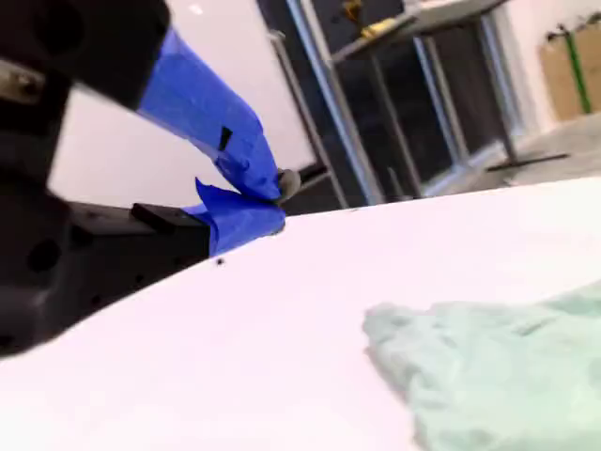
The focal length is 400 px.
How much distance separates the camera from the surface at (269,414)?
A. 26.7 centimetres
B. 50.7 centimetres
C. 96.4 centimetres
Answer: A
Guess how far the surface at (298,390) is from the lens.
A. 17.0 centimetres
B. 28.3 centimetres
C. 10.2 centimetres
Answer: B
What depth would a depth sensor at the camera report for the surface at (262,397)?
A. 122.5 centimetres
B. 251.5 centimetres
C. 29.1 centimetres
D. 59.7 centimetres
Answer: C
How far off is the surface at (301,428) from whoever took this picture?
A. 5.5 centimetres
B. 11.5 centimetres
C. 24.1 centimetres
Answer: C
In three-dimensional space, how far apart are the surface at (298,390) and the surface at (329,403)?
A. 3.4 centimetres
B. 0.9 centimetres
C. 1.7 centimetres
D. 6.8 centimetres
Answer: A
